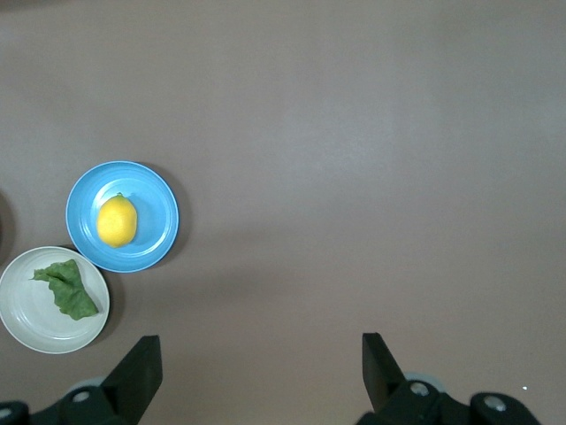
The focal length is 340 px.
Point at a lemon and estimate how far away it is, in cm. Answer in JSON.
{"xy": [117, 220], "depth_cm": 56.0}
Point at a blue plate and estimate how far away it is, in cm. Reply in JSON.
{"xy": [126, 177], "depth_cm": 61.0}
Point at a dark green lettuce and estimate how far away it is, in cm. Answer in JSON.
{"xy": [73, 301], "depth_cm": 61.1}
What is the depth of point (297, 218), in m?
0.626
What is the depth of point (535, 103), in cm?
61.3
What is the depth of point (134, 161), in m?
0.614
